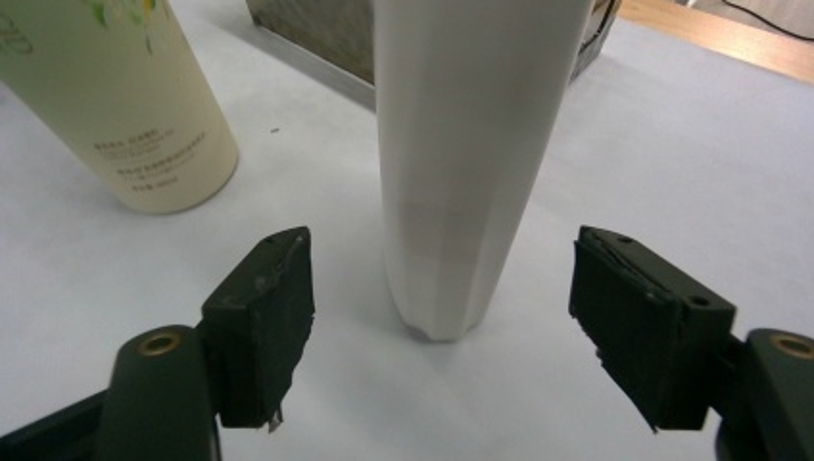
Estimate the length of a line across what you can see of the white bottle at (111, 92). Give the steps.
Physical span ≈ 7.6 cm
Edges: (64, 139), (179, 26)
Span in the image = √((179 − 64)² + (139 − 26)²) = 161 px
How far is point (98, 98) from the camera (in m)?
0.180
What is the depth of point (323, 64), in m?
0.325
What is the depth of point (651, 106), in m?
0.293
